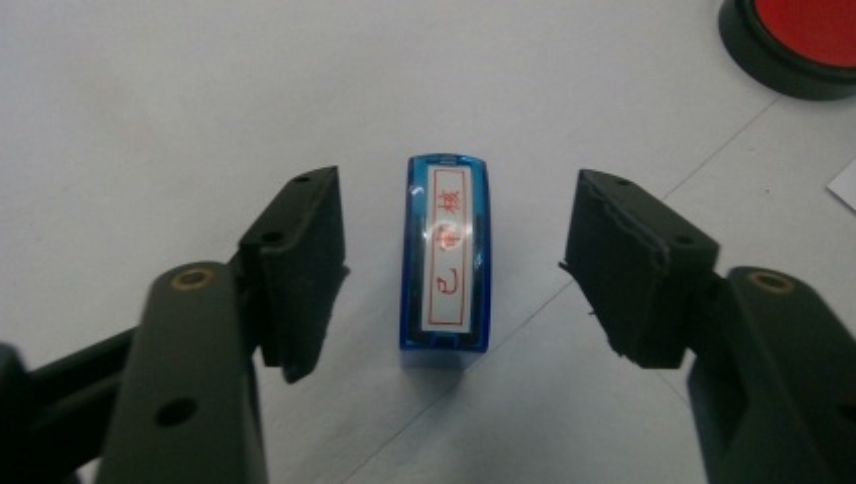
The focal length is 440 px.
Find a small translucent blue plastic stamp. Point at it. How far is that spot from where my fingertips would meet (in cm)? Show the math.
Where the fingertips would meet: at (447, 223), depth ≈ 10.8 cm
Small translucent blue plastic stamp: at (447, 220), depth ≈ 9.6 cm
Ahead = object depth - fingertip depth = 9.6 - 10.8 = -1.2 cm
Right of the fingertips ≈ -0.1 cm
Down from the fingertips ≈ 0.0 cm
Distance = sqrt(ahead^2 + right^2 + down^2) = sqrt((-1.2)^2 + (-0.1)^2 + 0.0^2) = 1.2 cm
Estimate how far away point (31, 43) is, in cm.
17.6
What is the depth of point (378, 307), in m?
0.146
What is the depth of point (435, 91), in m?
0.175
